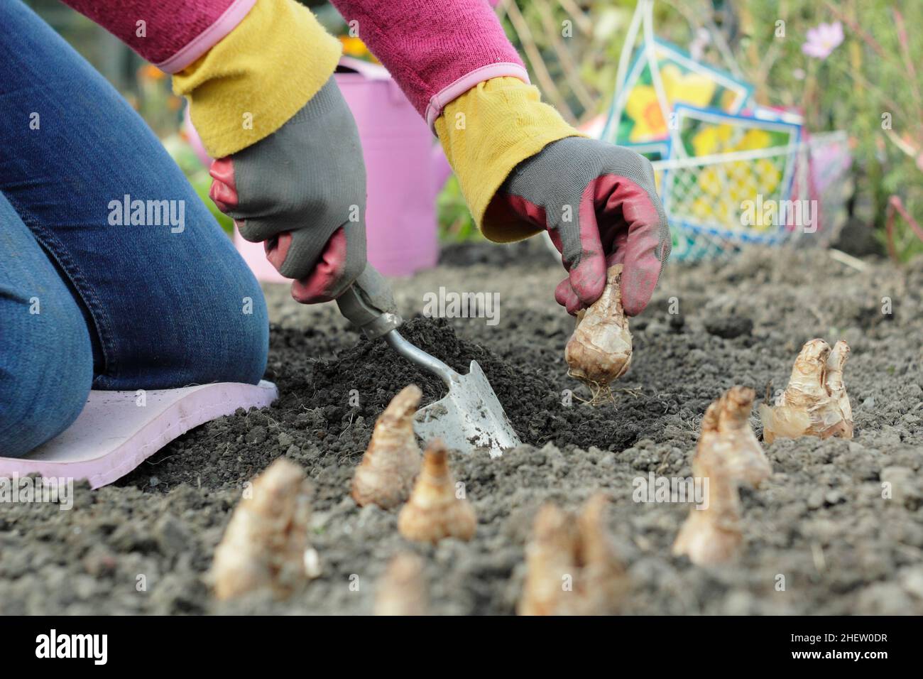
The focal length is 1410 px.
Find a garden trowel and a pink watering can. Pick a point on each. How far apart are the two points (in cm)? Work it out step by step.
Garden trowel: at (464, 392), depth ~ 98.7 cm
Pink watering can: at (387, 171), depth ~ 172.4 cm
Gap across the image ~ 25.9 cm
Depth gap = 172.4 - 98.7 = 73.7 cm
Total distance = sqrt(gap across the image**2 + depth gap**2) = sqrt(25.9**2 + 73.7**2) = 78.1 cm
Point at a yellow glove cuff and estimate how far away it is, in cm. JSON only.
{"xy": [497, 142], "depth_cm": 95.3}
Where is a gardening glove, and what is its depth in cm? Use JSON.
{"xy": [557, 190], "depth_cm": 94.7}
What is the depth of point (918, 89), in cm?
150.8
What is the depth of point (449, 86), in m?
0.957
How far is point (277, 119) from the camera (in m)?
0.858
